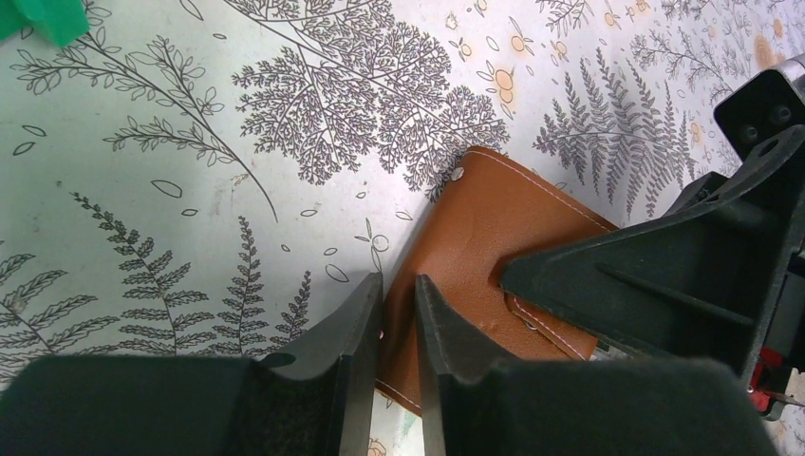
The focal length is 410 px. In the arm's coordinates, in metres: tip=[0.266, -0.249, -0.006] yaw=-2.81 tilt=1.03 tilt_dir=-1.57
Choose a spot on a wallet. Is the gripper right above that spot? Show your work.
Wallet: at (504, 216)
Spot straight below the gripper: (397, 283)
Gap right in the picture ≈ 0.043 m
Gap up in the picture ≈ 0.026 m
Picture right, in the arm's axes = (cos(yaw), sin(yaw)) = (cos(-2.81), sin(-2.81)) = (-0.946, -0.326)
Picture up, in the arm's axes = (-sin(yaw), cos(yaw)) = (0.326, -0.946)
Move = gap right × picture right + gap up × picture up = 0.043 × (-0.946, -0.326) + 0.026 × (0.326, -0.946) = (-0.032, -0.039) m
Target = tip + move = (0.266, -0.249) + (-0.032, -0.039) = (0.234, -0.288) m
Length of the move = √((-0.032)² + (-0.039)²) = 0.050 m
Lined up (within 0.02 m)? 0.050 ≥ 0.02, so no
